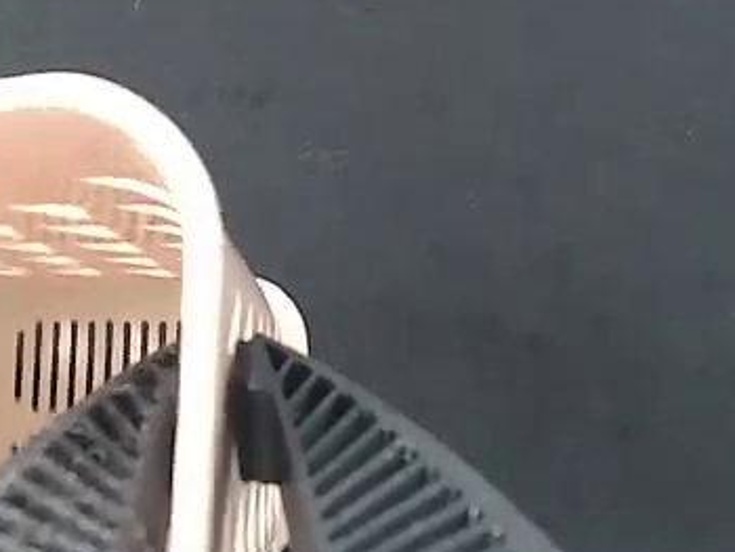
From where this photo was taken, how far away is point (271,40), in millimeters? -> approximately 313 millimeters
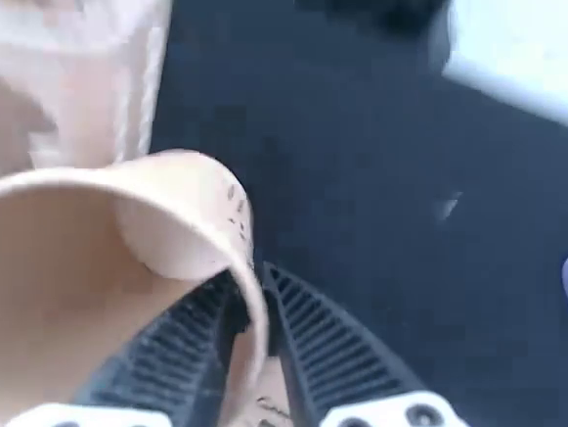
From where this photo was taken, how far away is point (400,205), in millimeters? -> approximately 333 millimeters
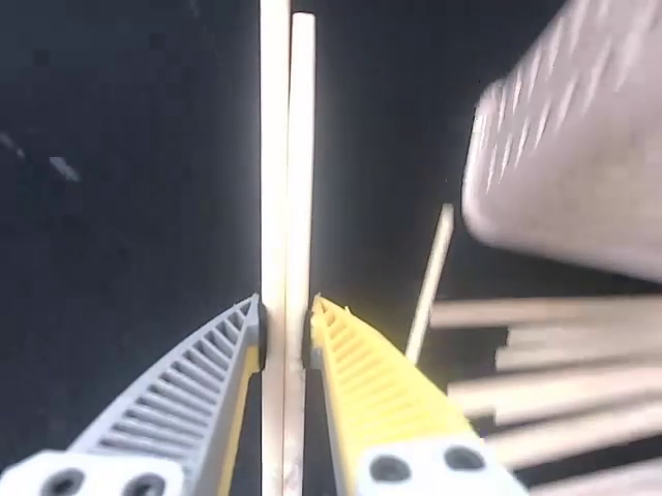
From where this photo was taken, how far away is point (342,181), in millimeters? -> approximately 257 millimeters
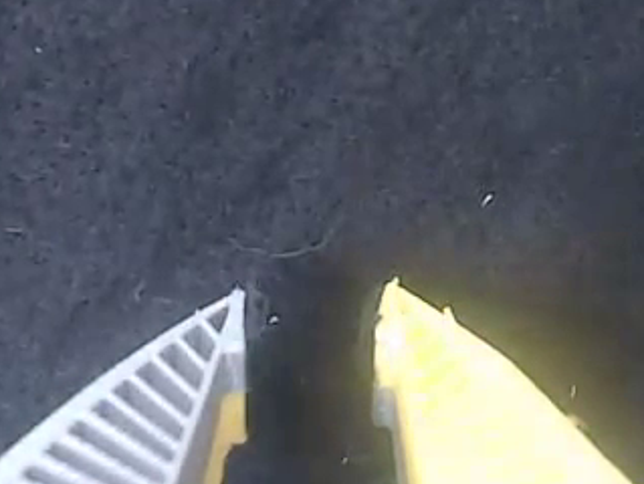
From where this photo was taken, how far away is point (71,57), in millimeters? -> approximately 135 millimeters
